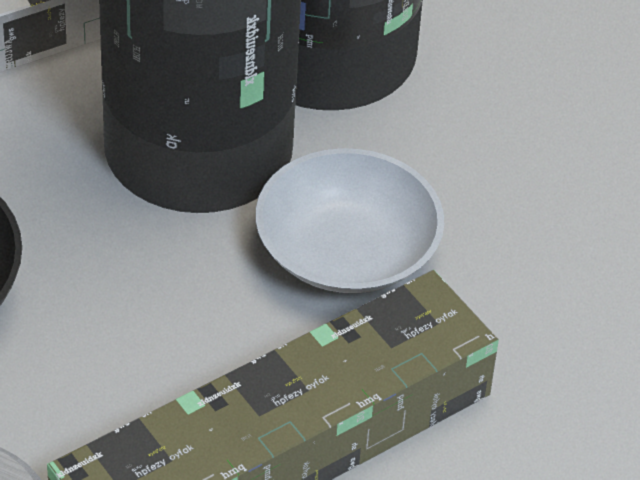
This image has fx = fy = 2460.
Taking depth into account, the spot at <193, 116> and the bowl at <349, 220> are 9.2 cm apart.
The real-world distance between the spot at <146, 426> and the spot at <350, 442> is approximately 8.5 cm.
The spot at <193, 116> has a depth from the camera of 106.7 cm.
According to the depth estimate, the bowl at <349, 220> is 110.9 cm from the camera.
